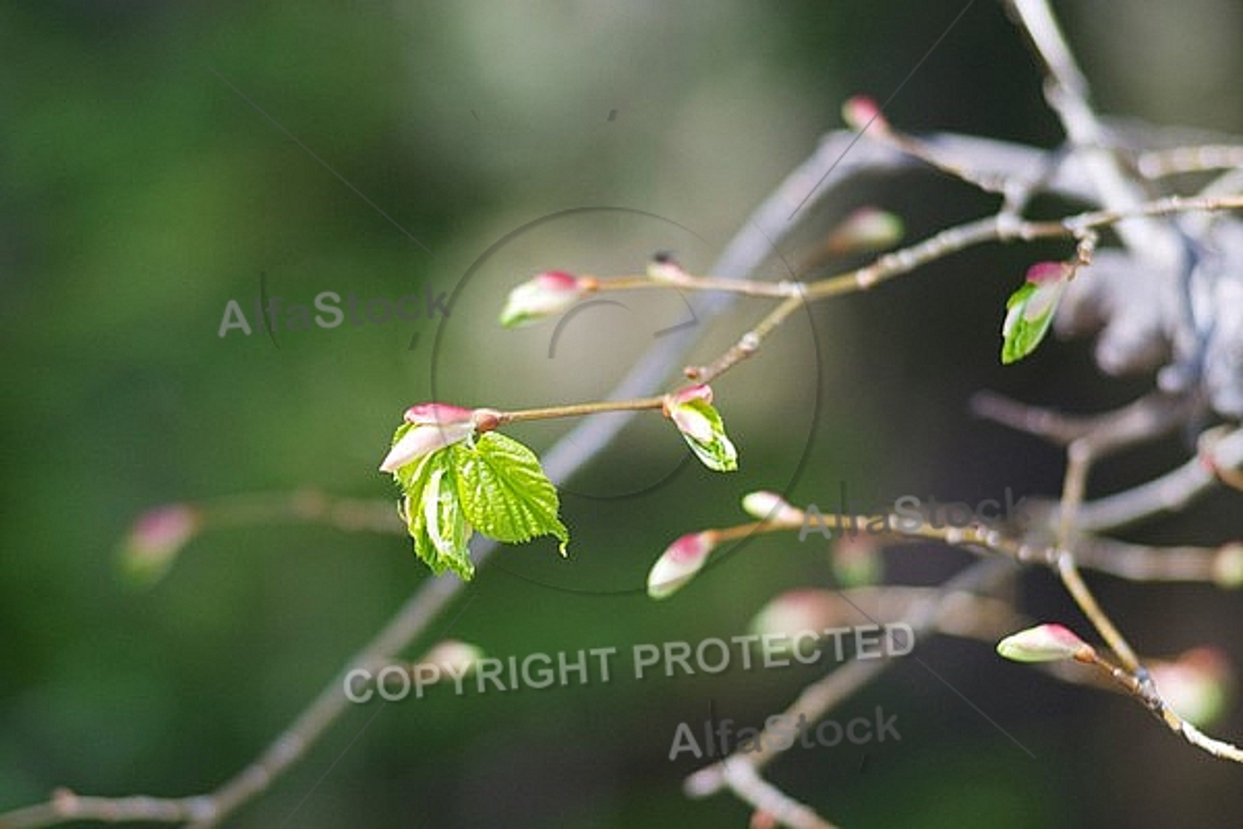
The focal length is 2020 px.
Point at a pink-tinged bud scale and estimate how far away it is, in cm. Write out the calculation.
Pixel: (429, 434)
Opposite edges: (380, 463), (469, 409)
Apparent span = √((469 − 380)² + (463 − 409)²) = 104 px
Physical span ≈ 1.4 cm
Distance = focal length × physical span / apparent span = 2020 × 1.4 / 104 = 27.2 cm
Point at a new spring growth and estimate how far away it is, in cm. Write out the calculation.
Pixel: (1032, 309)
Opposite edges: (1005, 363), (1057, 262)
Apparent span = √((1057 − 1005)² + (363 − 262)²) = 114 px
Physical span ≈ 1.6 cm
Distance = focal length × physical span / apparent span = 2020 × 1.6 / 114 = 28.4 cm
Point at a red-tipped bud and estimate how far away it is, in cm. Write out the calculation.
Pixel: (1045, 645)
Opposite edges: (997, 643), (1090, 645)
Apparent span = √((1090 − 997)² + (645 − 643)²) = 93 px
Physical span ≈ 1.3 cm
Distance = focal length × physical span / apparent span = 2020 × 1.3 / 93 = 28.2 cm
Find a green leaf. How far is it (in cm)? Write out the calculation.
Pixel: (436, 515)
Opposite edges: (400, 430), (463, 579)
Apparent span = √((463 − 400)² + (579 − 430)²) = 162 px
Physical span ≈ 2.1 cm
Distance = focal length × physical span / apparent span = 2020 × 2.1 / 162 = 26.2 cm
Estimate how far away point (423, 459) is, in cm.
26.7
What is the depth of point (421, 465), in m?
0.267
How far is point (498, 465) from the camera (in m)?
0.266
